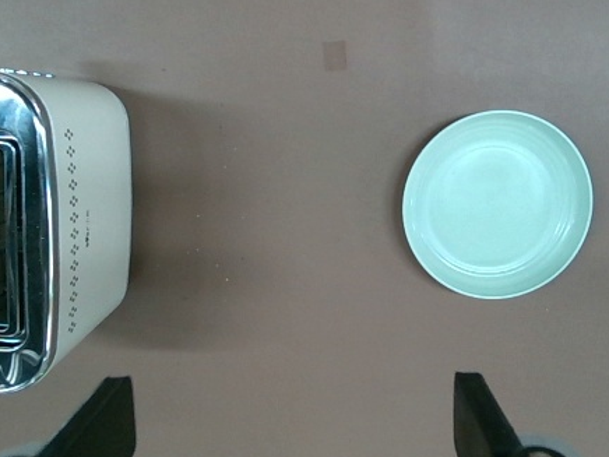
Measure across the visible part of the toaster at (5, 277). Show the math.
Physical size: about 24.3 cm
Opposite edges: (5, 69), (5, 392)
Apparent size = 392 - 69 = 323 px
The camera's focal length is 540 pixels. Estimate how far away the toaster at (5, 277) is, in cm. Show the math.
Depth = focal length * physical size / apparent size = 540 * 24.3 / 323 = 40.6 cm
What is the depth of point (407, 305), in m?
0.597
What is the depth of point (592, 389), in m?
0.613
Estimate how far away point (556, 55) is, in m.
0.565
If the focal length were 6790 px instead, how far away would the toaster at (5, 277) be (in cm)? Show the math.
Depth = focal length * physical size / apparent size = 6790 * 24.3 / 323 = 510.8 cm
